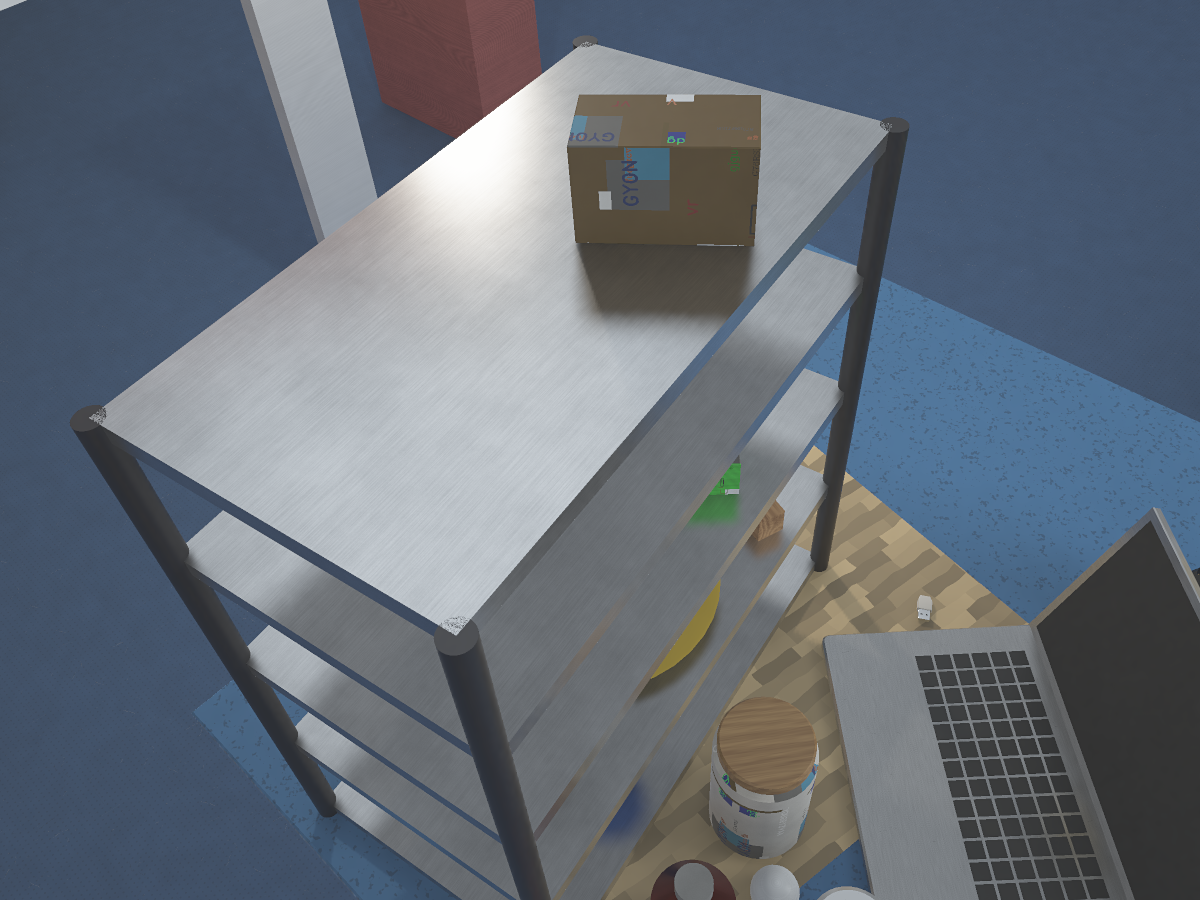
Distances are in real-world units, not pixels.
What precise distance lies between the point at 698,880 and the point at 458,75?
112.11 inches

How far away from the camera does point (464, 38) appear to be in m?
3.032

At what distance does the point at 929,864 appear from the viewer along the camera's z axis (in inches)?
35.98

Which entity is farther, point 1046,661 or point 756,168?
point 1046,661

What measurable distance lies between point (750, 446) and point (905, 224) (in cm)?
226.5

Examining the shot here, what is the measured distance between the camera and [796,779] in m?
0.831

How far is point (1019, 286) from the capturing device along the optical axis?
8.964 feet

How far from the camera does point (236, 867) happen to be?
1.814 m

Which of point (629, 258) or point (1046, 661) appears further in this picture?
point (1046, 661)

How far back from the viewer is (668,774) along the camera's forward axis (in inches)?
38.57

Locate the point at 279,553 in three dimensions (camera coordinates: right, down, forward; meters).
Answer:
(-0.213, 0.069, 0.682)

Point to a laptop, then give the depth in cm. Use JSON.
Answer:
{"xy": [1034, 742], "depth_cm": 98.3}

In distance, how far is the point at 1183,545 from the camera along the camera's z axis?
1.139m

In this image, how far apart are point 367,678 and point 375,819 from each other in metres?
0.416

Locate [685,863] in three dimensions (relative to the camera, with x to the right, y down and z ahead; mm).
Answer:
(69, 334, 829)

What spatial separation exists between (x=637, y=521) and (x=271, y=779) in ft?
1.830

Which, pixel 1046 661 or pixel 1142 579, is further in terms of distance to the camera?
pixel 1046 661

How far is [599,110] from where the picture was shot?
64.3 cm

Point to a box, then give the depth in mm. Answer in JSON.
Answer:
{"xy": [665, 169], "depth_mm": 623}
